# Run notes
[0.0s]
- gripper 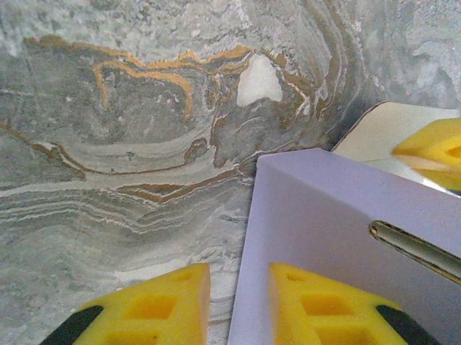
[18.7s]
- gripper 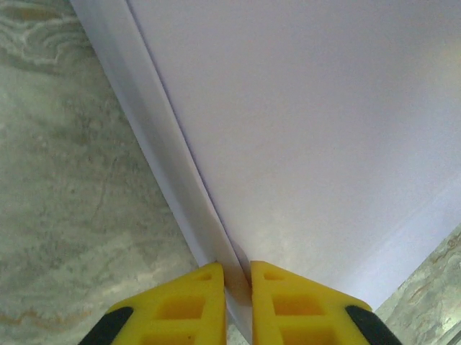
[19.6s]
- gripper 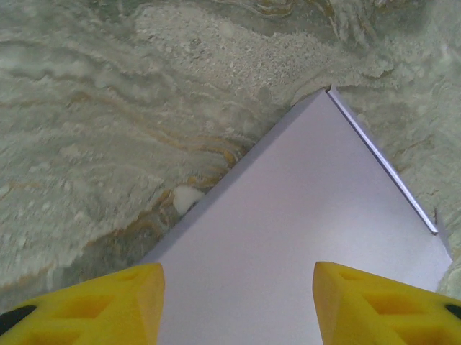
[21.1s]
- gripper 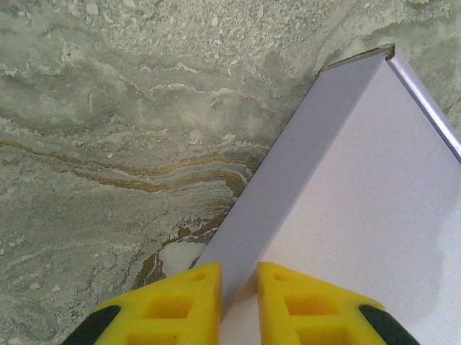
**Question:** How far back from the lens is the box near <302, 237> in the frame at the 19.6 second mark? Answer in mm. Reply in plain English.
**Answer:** I'd estimate 176mm.

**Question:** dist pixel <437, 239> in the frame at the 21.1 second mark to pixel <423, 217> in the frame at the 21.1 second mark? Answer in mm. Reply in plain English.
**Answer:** Best guess: 16mm.

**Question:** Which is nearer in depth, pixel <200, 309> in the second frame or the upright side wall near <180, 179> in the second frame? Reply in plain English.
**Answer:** Pixel <200, 309> in the second frame, by the look of it.

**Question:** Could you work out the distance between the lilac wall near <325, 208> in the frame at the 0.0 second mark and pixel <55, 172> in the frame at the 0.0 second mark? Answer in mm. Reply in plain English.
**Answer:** I get 77mm.

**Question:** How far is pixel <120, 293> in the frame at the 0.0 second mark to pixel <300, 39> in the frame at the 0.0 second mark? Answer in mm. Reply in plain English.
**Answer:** 103mm

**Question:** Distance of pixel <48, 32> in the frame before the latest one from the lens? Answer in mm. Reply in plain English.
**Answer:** 169mm.

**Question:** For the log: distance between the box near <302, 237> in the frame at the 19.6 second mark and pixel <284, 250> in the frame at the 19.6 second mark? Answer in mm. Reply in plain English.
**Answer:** approx 14mm

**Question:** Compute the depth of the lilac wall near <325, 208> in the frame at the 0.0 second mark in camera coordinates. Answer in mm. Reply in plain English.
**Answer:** 85mm or so.

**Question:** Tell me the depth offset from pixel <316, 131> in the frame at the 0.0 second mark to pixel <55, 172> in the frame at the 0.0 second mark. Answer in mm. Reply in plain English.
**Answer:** Approximately -56mm.

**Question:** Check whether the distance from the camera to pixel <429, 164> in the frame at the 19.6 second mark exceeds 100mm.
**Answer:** Yes.

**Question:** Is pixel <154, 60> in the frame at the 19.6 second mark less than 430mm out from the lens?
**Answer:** Yes.

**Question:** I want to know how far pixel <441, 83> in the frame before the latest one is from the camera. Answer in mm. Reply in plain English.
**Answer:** Maybe 284mm.

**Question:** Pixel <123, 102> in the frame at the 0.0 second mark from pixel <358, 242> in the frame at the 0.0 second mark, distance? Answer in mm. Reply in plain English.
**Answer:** Somewhere around 75mm.

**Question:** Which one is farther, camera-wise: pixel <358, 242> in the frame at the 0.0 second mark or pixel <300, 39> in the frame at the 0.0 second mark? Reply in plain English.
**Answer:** The more distant is pixel <300, 39> in the frame at the 0.0 second mark.

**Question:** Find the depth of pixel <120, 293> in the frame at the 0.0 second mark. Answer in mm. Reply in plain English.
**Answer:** About 70mm.

